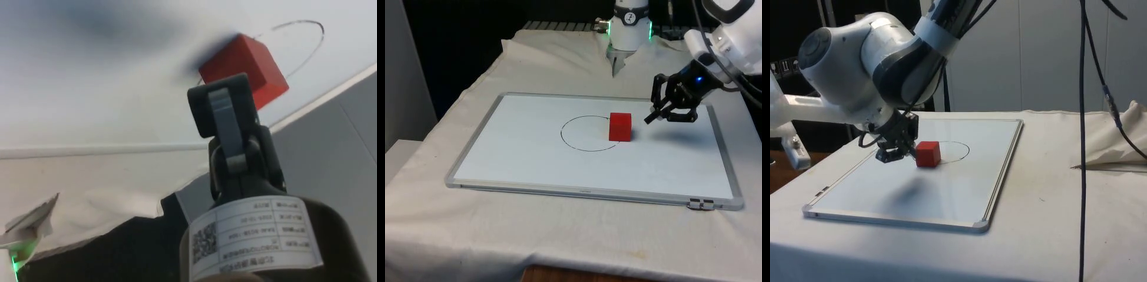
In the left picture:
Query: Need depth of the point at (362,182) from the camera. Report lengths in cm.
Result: 128.0 cm
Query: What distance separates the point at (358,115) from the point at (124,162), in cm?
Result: 104.1 cm
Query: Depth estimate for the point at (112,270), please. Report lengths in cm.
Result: 116.3 cm
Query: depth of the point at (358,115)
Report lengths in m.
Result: 1.287 m
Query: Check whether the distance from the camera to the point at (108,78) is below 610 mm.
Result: yes
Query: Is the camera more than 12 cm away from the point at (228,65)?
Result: yes
